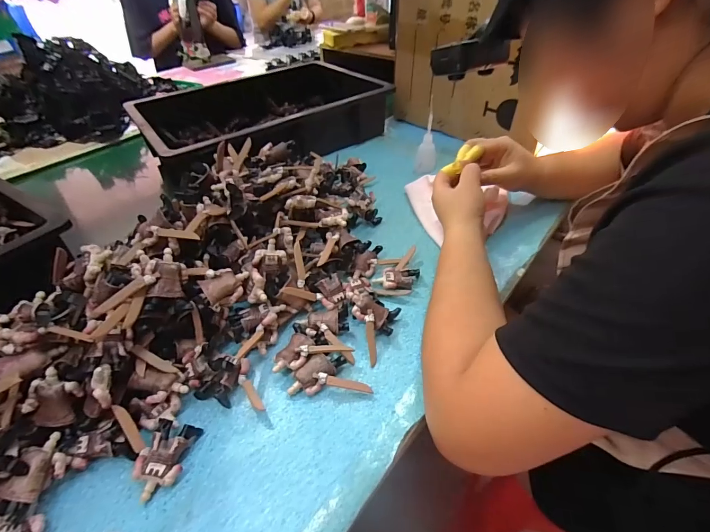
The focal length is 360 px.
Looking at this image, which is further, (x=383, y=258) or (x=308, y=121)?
(x=308, y=121)

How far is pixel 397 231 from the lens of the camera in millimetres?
535

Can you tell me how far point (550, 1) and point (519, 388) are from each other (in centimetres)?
30.3

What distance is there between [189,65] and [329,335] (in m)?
1.201

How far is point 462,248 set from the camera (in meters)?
0.393

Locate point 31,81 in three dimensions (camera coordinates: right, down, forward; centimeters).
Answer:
(-67.3, -38.4, 78.6)

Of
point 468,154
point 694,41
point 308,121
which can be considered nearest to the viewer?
point 694,41

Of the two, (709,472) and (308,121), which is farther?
(308,121)

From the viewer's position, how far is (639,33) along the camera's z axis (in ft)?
0.867

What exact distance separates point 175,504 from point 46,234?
32.7 centimetres

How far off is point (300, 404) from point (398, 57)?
2.229ft

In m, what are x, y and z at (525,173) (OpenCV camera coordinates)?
(0.233, -0.124, 0.488)

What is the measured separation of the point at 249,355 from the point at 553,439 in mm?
284

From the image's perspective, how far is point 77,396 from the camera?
12.10 inches

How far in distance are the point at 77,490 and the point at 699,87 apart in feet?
1.909

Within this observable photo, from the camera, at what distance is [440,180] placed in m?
0.470

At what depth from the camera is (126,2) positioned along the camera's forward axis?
4.312 ft

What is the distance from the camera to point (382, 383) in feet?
1.160

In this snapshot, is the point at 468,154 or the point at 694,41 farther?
the point at 468,154

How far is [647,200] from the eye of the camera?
22.7cm

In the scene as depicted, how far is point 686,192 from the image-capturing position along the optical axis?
0.214 m

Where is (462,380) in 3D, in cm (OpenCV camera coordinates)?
(8.5, 9.1, 27.8)

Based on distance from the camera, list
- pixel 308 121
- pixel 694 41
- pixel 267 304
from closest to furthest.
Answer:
1. pixel 694 41
2. pixel 267 304
3. pixel 308 121
